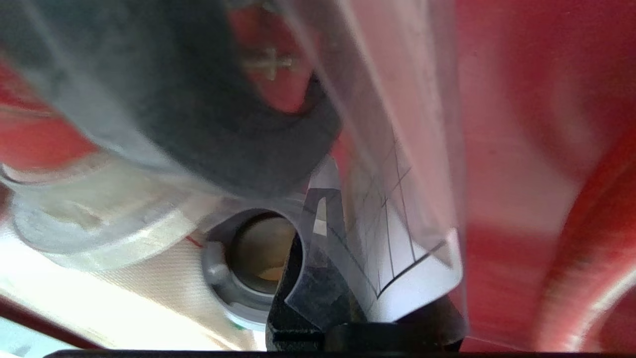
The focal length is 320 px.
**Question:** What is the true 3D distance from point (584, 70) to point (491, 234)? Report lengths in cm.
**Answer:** 11.8

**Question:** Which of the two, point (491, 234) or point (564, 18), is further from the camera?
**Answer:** point (491, 234)

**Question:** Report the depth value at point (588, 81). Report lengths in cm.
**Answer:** 13.7

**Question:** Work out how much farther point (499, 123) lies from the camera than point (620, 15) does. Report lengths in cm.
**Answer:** 4.4

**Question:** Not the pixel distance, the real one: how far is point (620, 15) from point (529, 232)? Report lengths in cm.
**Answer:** 13.2

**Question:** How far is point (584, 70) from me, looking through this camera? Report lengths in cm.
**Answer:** 13.5

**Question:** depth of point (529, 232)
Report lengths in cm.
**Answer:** 20.7

